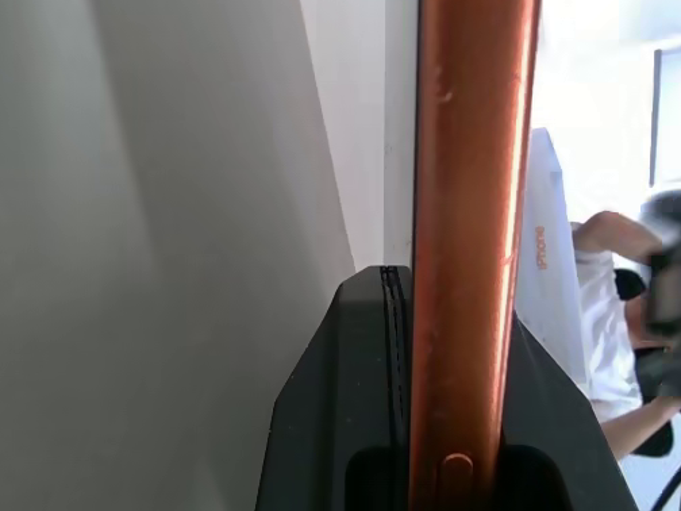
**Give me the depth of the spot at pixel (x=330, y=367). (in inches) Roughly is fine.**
3

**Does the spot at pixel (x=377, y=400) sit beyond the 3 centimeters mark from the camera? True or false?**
true

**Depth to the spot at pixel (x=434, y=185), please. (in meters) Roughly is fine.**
0.06

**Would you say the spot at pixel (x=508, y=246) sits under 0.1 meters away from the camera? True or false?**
true

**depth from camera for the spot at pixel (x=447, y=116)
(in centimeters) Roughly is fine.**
5

